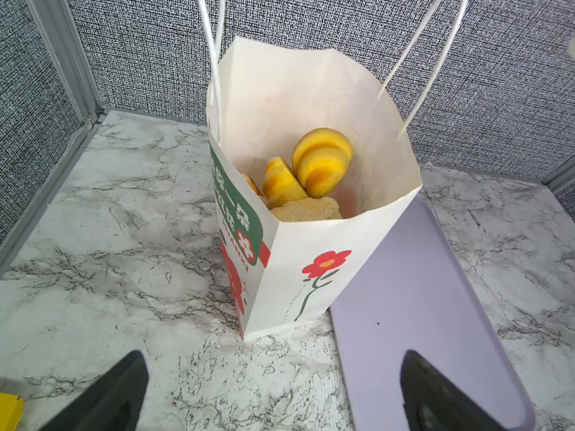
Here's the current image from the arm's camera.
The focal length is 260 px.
farther item, point (26, 162) vs point (128, 360): point (26, 162)
straight-line distance point (360, 184) to point (290, 0): 36.6 centimetres
point (290, 0) camera range: 44.4 centimetres
which farther point (123, 169) or point (360, 184): point (123, 169)
